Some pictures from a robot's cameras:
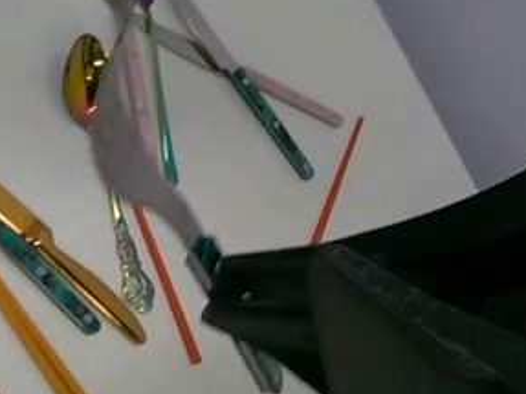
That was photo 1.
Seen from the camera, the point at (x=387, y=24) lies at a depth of 78 centimetres.
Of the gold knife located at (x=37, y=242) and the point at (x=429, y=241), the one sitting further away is the gold knife located at (x=37, y=242).
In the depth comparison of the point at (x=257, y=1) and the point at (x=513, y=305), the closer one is the point at (x=513, y=305).
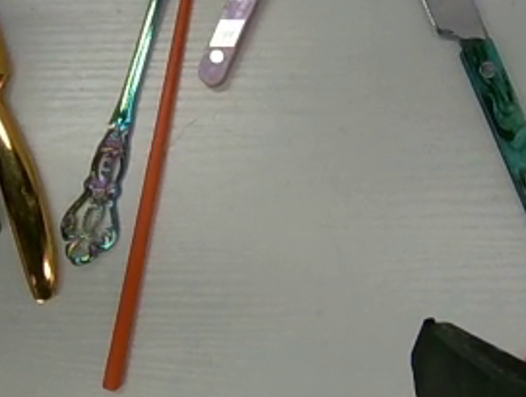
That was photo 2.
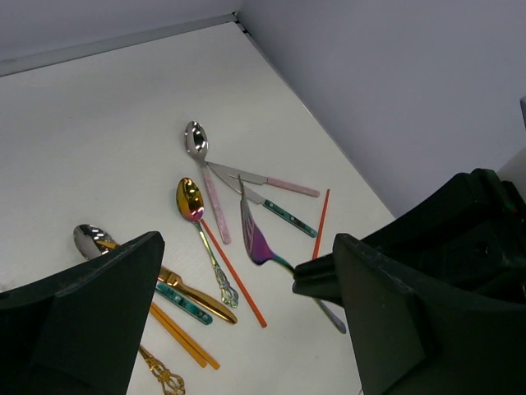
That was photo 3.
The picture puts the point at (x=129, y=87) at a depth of 53 centimetres.
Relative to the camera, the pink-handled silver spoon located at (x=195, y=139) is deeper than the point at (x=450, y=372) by 46 centimetres.
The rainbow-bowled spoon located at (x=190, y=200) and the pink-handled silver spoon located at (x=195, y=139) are 11 centimetres apart.
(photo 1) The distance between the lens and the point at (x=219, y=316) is 25 centimetres.
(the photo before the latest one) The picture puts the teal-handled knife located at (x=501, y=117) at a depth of 30 centimetres.
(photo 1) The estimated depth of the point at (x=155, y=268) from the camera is 52 centimetres.
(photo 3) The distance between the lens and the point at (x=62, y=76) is 48 centimetres.
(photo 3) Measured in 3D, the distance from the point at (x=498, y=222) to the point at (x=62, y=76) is 56 centimetres.
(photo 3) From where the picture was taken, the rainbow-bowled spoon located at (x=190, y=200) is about 47 centimetres away.
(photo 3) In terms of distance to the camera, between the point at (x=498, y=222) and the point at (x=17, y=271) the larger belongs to the point at (x=17, y=271).
